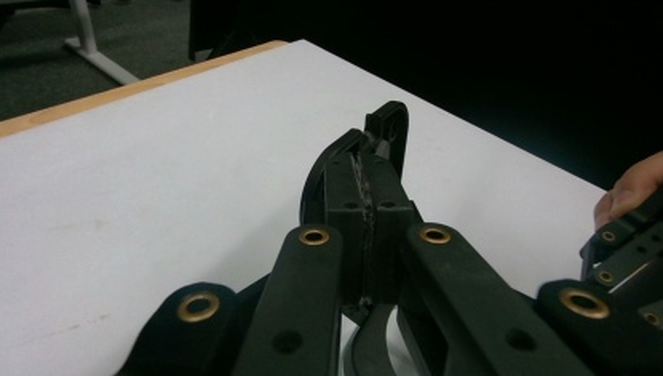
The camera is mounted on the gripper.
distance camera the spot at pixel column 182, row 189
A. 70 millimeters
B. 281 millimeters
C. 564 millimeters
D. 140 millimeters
B. 281 millimeters

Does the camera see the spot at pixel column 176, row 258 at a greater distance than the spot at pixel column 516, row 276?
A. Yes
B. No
B. No

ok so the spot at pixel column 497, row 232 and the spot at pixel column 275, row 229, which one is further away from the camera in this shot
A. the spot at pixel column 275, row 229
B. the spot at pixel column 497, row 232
B. the spot at pixel column 497, row 232

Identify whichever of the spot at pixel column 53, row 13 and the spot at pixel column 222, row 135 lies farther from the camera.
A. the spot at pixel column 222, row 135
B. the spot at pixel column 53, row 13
B. the spot at pixel column 53, row 13

